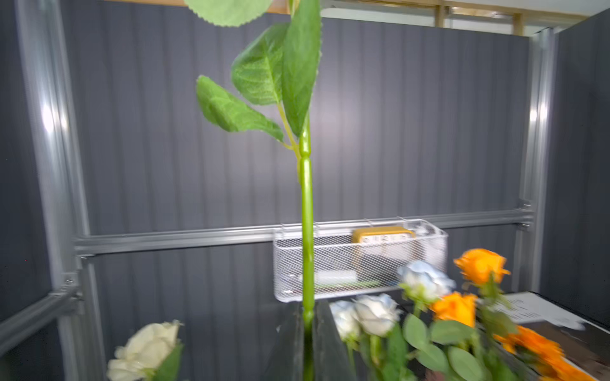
Q: Please say whether the white rose at (378, 312) is narrow enough for gripper fingers that open to 30 mm.
A: Yes
B: No
A: B: No
Q: Give the horizontal direction the orange rose at (454, 307) has to move in to be centred in the image.
A: right
B: left
A: B: left
